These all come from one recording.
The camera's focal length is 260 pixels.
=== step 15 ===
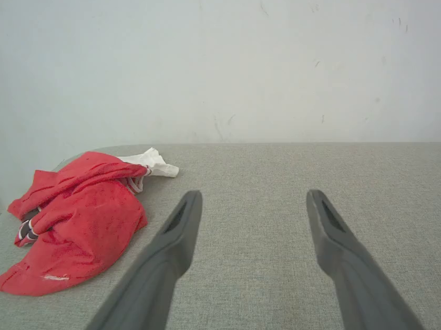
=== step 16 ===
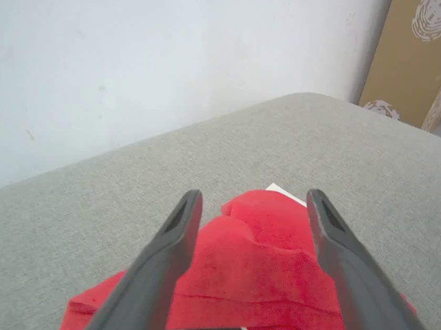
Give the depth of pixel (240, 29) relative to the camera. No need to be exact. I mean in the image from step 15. 55 centimeters.
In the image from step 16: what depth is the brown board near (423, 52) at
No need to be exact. 70 centimeters.
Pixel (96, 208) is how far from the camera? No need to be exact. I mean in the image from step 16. 28 centimeters.
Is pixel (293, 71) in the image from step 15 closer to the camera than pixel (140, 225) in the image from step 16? Nope.
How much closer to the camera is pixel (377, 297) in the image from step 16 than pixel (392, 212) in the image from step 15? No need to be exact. 23 centimeters.
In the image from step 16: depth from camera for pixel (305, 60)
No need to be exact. 73 centimeters.
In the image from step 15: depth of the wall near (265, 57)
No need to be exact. 57 centimeters.
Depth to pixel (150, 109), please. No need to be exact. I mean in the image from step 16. 56 centimeters.
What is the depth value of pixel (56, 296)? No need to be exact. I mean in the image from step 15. 26 centimeters.
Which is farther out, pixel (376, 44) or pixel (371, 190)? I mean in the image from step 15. Pixel (376, 44).
